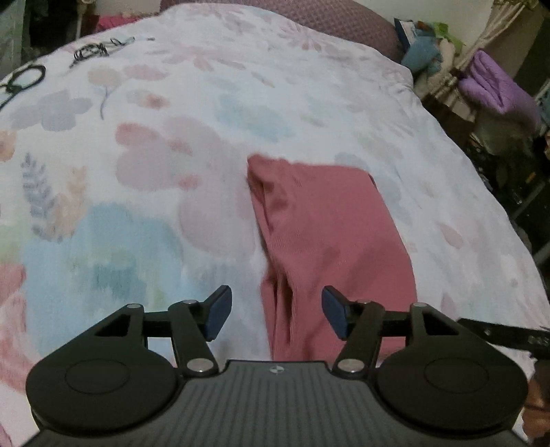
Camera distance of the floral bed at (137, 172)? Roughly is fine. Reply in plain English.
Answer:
Seen from the camera, the floral bed at (137, 172) lies at a depth of 10 in.
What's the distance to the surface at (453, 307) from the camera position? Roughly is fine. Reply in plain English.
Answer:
Looking through the camera, the surface at (453, 307) is about 12 in away.
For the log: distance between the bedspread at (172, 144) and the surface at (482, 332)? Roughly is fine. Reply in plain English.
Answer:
From the bedspread at (172, 144) to the surface at (482, 332) it is 17 in.
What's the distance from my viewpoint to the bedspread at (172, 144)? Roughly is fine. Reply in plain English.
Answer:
Measured from the camera, the bedspread at (172, 144) is 11 in away.
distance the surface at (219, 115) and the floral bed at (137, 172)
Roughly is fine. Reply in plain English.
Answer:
Measured in 3D, the distance from the surface at (219, 115) to the floral bed at (137, 172) is 8 in.
